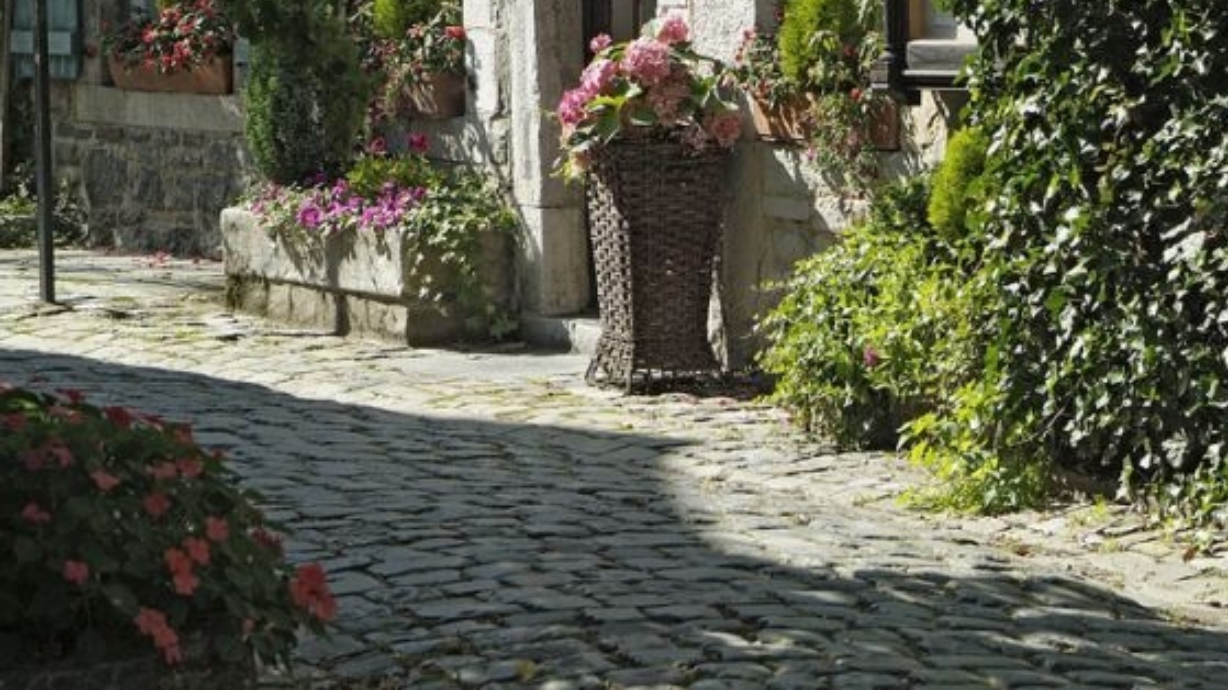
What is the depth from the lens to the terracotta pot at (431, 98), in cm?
1328.9
